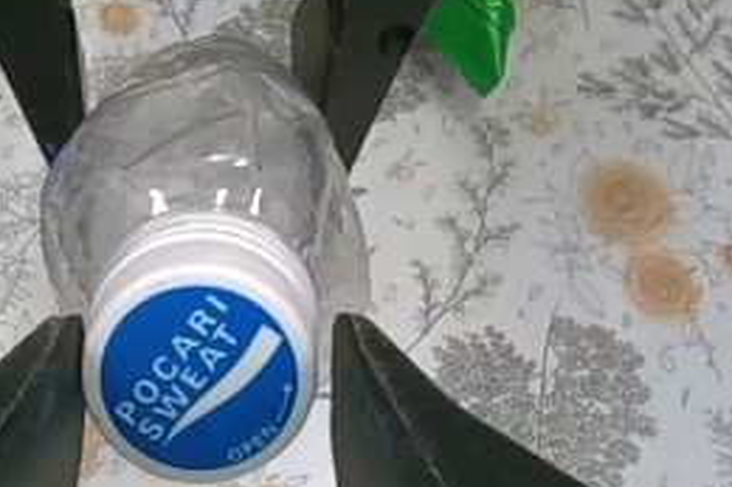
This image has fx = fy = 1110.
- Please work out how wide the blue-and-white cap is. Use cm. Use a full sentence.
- For the blue-and-white cap, the width is 2.8 cm.
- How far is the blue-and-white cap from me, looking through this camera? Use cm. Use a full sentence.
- Along the camera's viewing axis, the blue-and-white cap is 13.3 cm out.
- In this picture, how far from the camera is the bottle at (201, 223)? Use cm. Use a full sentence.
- The bottle at (201, 223) is at a depth of 14.4 cm.
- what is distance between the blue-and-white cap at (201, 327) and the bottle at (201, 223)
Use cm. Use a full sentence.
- The distance from the blue-and-white cap at (201, 327) to the bottle at (201, 223) is 1.6 cm.
